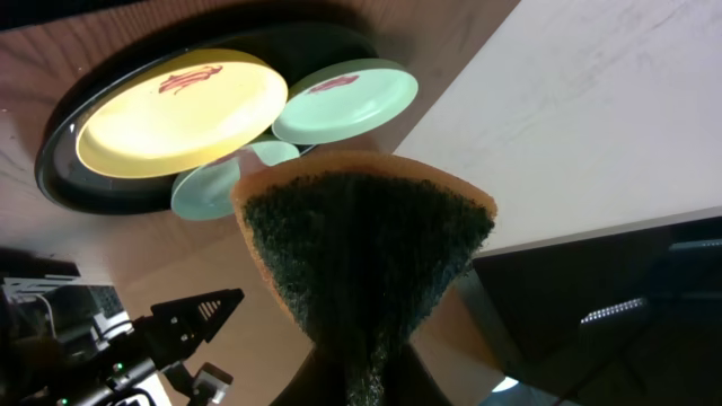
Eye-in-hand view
Need depth of the sponge at pixel (367, 244) from the camera. Measure in millimeters. Roughly is fine. Answer in JSON.
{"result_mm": 64}
Compare the depth of point (340, 321) and point (599, 248); which is closer to the camera? Answer in JSON.
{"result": "point (340, 321)"}
is point (216, 386) behind point (495, 19) depth-wise
Answer in JSON.
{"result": false}
